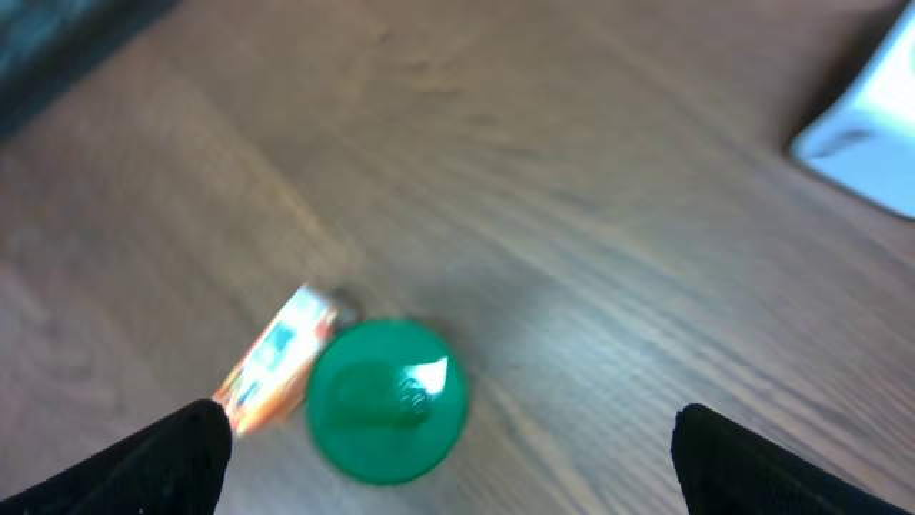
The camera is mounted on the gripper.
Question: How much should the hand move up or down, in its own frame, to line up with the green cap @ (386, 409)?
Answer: down by 2.4 inches

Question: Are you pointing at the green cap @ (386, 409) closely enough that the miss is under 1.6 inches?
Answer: nope

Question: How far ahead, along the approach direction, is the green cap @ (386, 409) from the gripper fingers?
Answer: 2.7 inches

